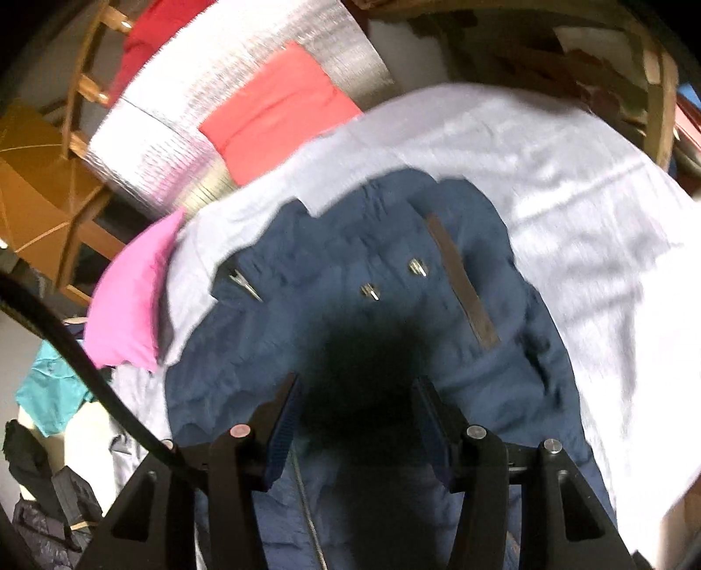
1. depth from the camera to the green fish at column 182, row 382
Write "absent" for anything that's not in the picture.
absent
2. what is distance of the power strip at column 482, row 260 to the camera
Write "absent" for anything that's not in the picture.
absent
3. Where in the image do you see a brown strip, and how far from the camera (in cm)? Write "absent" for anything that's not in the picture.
column 462, row 280, 17.3 centimeters
